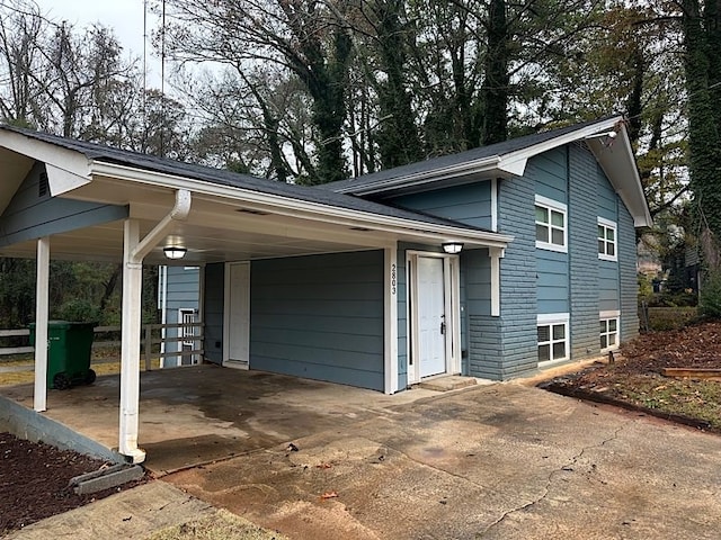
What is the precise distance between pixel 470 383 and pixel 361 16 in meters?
13.1

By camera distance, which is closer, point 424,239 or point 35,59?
point 424,239

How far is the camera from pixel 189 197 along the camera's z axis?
3539 mm

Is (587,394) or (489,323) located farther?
(489,323)

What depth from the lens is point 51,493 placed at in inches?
142

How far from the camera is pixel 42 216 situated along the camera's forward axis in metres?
5.46

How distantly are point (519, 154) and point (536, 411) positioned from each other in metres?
3.79

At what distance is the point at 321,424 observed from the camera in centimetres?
512

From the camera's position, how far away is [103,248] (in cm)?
685

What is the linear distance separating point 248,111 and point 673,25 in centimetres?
1443

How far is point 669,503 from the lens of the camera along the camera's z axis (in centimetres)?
328

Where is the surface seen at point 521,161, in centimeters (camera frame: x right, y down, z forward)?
(243, -165, 755)

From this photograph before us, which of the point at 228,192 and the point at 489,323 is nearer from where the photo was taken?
the point at 228,192

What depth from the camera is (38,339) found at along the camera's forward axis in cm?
568

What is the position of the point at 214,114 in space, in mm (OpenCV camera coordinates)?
(-5694, -6090, 19438)

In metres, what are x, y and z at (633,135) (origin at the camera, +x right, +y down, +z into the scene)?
(9.41, -4.64, 17.16)

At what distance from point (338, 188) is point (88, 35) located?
10.5 metres

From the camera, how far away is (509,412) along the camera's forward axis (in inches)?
225

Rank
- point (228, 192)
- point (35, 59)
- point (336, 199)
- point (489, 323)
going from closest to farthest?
point (228, 192) → point (336, 199) → point (489, 323) → point (35, 59)

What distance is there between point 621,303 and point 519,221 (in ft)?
18.0

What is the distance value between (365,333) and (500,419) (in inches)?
91.3

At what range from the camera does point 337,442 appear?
14.8ft

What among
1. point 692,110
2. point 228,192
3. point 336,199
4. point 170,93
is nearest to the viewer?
point 228,192
